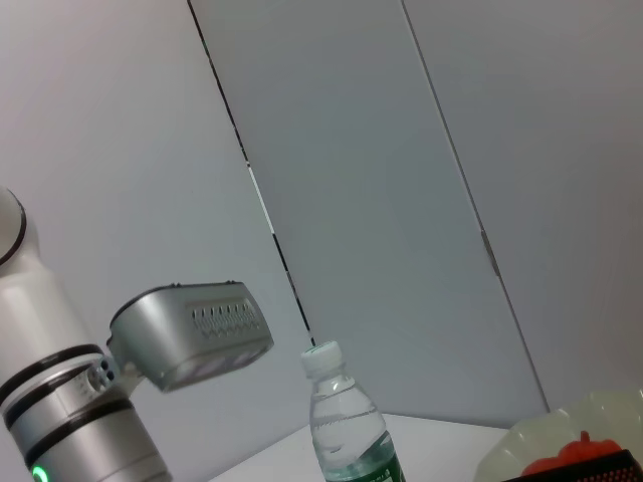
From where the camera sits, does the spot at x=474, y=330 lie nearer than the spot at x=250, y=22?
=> yes
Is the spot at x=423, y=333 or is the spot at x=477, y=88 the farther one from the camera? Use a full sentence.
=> Between the spot at x=423, y=333 and the spot at x=477, y=88, the greater distance from the camera belongs to the spot at x=423, y=333.
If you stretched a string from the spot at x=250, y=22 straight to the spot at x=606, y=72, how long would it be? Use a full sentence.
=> The vector from the spot at x=250, y=22 to the spot at x=606, y=72 has a length of 49.6 cm.
